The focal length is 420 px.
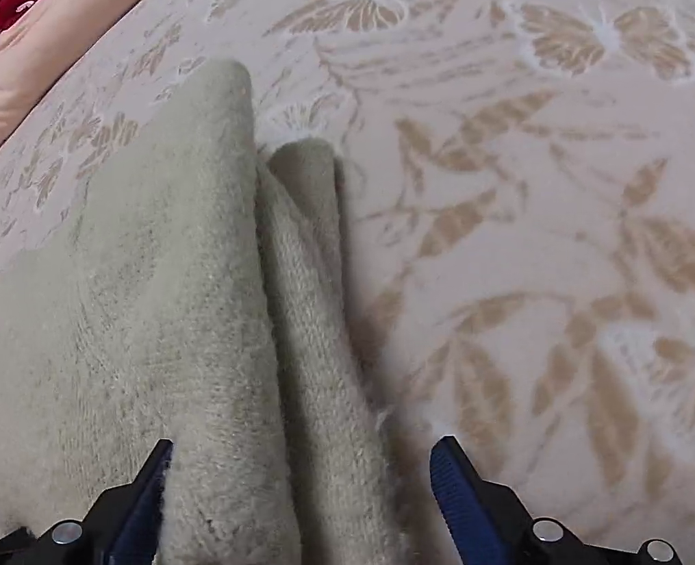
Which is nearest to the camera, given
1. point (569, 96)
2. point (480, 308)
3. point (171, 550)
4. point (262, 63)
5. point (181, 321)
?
point (171, 550)

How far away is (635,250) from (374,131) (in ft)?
0.42

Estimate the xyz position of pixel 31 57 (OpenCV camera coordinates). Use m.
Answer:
(-0.706, -0.567, 0.686)

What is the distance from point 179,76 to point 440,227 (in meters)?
0.32

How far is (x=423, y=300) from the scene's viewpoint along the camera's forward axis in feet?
0.49

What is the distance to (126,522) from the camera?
6.8 centimetres

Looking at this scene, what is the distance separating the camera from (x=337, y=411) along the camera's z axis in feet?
0.37

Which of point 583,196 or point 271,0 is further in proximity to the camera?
point 271,0

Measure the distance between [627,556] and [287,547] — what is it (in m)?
0.08

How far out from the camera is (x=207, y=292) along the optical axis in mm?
115

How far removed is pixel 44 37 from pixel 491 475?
1.11 metres

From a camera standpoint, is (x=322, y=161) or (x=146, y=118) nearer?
(x=322, y=161)

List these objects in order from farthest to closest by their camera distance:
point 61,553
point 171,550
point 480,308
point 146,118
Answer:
point 146,118 → point 480,308 → point 171,550 → point 61,553

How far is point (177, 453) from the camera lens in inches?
3.69

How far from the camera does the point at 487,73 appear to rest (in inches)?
7.28

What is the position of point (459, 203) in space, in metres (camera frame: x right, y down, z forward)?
(0.043, -0.031, 0.159)

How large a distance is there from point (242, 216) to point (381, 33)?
0.18 meters

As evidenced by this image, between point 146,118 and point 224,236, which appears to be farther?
point 146,118

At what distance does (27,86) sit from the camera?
72.3cm

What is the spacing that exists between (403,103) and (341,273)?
0.323ft

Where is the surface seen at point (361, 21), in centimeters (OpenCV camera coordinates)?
(1.3, -18.0, 25.2)

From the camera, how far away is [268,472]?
0.304ft

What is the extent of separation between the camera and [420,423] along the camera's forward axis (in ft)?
0.43
